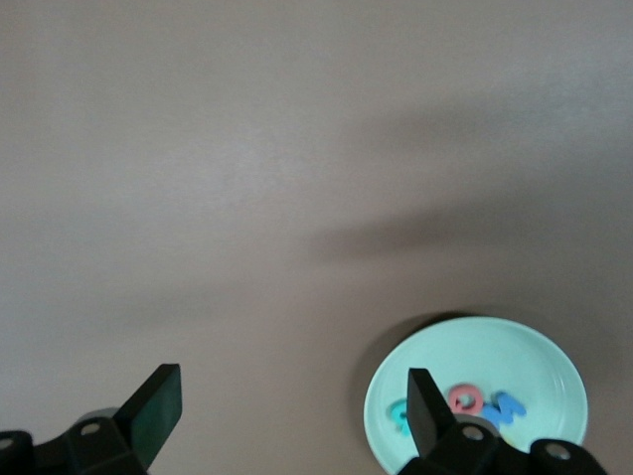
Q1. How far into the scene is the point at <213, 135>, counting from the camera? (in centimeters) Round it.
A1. 35

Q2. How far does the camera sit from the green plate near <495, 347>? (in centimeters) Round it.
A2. 37

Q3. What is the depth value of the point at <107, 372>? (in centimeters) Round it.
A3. 41

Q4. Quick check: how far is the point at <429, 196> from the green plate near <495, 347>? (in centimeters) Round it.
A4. 16

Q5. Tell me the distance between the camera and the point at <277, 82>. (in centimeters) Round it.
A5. 34

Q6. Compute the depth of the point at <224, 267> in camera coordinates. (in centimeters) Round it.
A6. 38

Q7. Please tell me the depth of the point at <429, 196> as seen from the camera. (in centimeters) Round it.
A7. 35

